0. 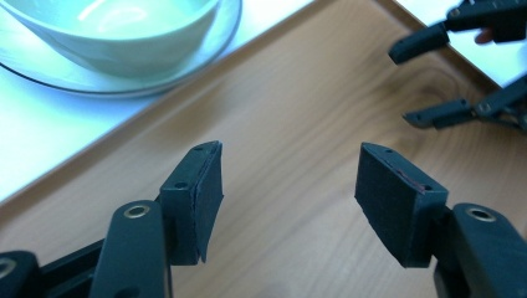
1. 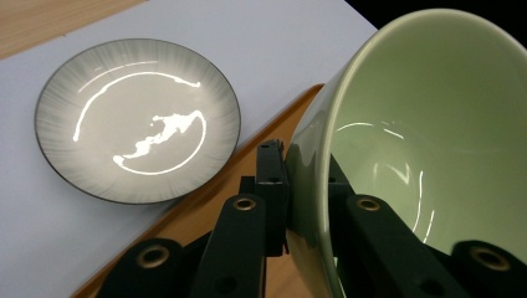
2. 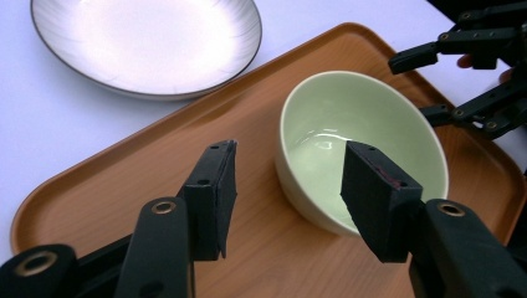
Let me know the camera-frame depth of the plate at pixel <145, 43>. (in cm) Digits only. 24.1
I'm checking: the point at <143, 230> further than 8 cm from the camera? no
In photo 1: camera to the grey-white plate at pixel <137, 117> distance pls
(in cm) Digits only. 27.7
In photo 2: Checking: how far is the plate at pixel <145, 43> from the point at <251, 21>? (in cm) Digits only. 10.0
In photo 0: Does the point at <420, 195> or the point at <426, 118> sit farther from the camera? point at <426, 118>
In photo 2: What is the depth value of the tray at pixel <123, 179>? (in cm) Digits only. 18.9
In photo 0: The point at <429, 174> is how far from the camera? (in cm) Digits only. 21.6
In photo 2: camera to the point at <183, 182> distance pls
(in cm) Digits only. 20.0
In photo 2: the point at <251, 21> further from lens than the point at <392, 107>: yes
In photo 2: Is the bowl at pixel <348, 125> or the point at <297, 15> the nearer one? bowl at pixel <348, 125>
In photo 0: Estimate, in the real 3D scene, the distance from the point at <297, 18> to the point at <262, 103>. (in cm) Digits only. 9.2
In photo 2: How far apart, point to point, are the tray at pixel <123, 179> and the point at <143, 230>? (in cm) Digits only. 14.7
